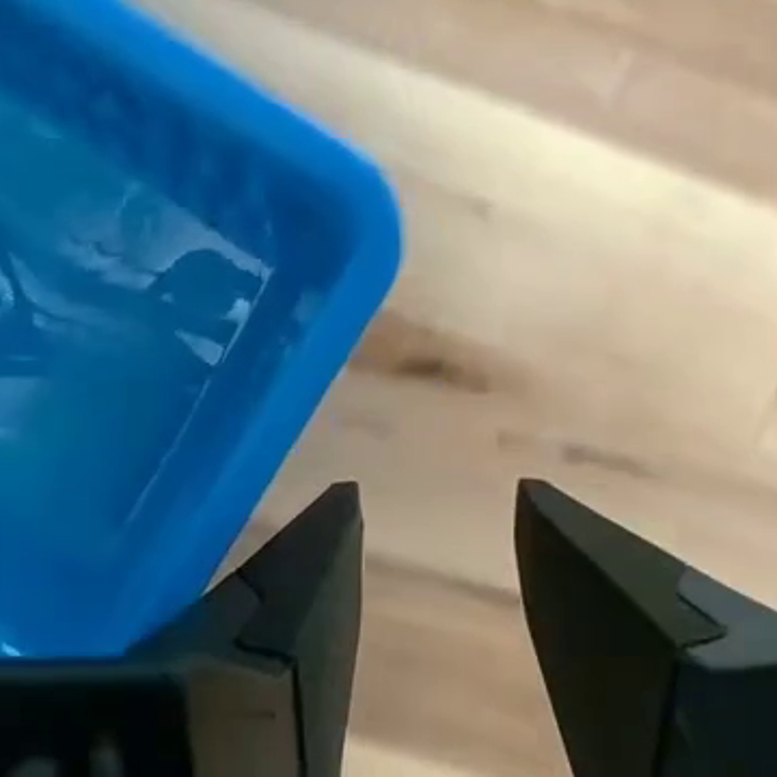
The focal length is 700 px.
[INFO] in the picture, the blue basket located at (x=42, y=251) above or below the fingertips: above
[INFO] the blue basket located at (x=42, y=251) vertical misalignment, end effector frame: up: 1.3 in
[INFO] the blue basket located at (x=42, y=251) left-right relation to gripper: left
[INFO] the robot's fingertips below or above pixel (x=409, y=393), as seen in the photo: below
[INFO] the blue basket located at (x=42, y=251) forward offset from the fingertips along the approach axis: 1.7 in
